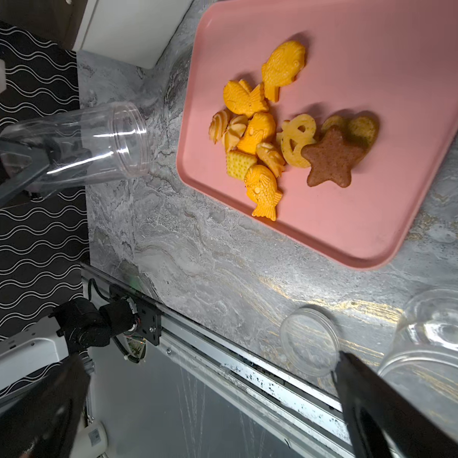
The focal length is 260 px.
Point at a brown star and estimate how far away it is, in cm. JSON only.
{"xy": [332, 156], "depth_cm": 22.5}
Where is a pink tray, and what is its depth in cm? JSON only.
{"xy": [398, 58], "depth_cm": 21.1}
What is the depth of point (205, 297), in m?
0.409
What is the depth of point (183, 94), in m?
0.397
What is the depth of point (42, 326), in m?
0.441
